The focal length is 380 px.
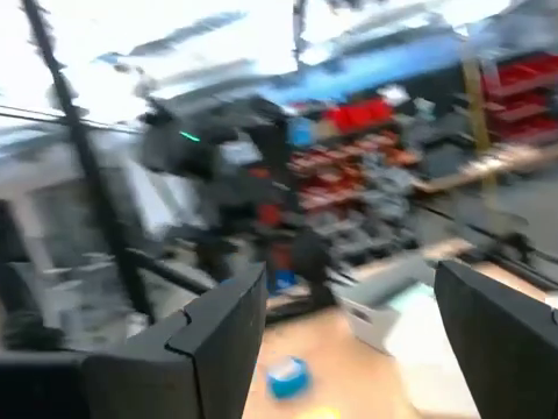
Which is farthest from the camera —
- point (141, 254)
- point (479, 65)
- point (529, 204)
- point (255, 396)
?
point (479, 65)

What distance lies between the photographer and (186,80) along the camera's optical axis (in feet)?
14.363

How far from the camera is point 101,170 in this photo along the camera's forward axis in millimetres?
769

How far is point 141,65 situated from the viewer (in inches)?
170.52

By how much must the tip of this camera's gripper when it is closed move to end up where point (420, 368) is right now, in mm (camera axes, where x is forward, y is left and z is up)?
(289, -133, -154)

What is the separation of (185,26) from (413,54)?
244.9cm

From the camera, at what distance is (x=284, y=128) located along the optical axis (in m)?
0.719

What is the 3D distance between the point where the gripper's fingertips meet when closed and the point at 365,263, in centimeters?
244.3

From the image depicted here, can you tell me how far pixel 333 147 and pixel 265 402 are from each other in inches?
80.80

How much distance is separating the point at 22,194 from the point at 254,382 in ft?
14.923

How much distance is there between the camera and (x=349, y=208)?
2487mm

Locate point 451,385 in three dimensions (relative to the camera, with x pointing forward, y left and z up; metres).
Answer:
(0.381, -0.183, -0.187)

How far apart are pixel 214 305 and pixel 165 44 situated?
4.721 meters

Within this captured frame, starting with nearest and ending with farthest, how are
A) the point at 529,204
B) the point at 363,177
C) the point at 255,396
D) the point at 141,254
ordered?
the point at 255,396
the point at 141,254
the point at 363,177
the point at 529,204

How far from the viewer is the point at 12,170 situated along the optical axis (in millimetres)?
4229

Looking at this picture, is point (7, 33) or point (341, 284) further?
point (7, 33)

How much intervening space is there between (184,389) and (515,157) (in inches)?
103.87

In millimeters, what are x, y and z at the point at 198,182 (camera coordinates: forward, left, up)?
(462, 95, 33)

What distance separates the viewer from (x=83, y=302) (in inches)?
151.65

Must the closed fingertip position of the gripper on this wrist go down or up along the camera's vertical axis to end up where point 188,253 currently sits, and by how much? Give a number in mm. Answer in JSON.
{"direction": "down", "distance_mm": 29}

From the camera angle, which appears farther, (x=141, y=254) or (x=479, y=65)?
(x=479, y=65)

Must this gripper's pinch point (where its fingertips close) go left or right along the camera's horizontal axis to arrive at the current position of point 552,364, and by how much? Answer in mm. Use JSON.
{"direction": "right", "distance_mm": 23}

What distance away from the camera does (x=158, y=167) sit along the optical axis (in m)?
0.411

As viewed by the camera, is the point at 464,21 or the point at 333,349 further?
the point at 464,21

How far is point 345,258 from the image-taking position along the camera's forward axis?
2.464m

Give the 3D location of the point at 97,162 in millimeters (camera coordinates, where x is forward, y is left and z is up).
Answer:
(764, 349, 91)

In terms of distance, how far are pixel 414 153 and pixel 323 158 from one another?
1.898ft
